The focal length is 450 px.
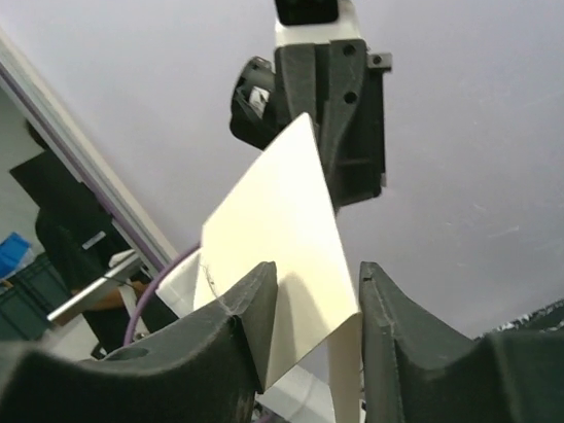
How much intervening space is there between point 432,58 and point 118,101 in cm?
52.2

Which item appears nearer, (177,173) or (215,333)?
(215,333)

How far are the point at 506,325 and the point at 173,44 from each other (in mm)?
751

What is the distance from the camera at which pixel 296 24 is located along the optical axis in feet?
0.975

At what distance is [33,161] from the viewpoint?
0.935 m

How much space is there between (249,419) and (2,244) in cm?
319.7

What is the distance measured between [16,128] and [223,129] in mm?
3122

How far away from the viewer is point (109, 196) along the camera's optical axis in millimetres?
821

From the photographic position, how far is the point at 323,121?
25.7 cm

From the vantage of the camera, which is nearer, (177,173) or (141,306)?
(141,306)

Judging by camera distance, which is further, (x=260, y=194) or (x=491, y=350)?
(x=260, y=194)

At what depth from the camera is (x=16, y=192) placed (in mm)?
3167

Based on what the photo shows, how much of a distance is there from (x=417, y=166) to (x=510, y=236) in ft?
0.704

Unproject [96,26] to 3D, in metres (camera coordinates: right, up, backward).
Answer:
(-0.294, 0.296, -0.756)

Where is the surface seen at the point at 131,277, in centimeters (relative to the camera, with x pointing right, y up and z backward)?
(-34.7, -15.4, -108.7)

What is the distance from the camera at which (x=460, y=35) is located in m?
0.651

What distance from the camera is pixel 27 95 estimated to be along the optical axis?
0.780m

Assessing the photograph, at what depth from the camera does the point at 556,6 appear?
615 mm

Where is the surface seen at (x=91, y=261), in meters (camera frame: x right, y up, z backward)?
(-0.432, -0.116, -1.078)

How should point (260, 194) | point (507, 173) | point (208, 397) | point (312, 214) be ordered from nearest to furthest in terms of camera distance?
1. point (208, 397)
2. point (312, 214)
3. point (260, 194)
4. point (507, 173)

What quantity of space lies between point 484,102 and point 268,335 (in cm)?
67.1

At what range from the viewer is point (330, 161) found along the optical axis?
23.7cm

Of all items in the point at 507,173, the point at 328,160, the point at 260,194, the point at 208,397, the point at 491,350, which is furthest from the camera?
the point at 507,173
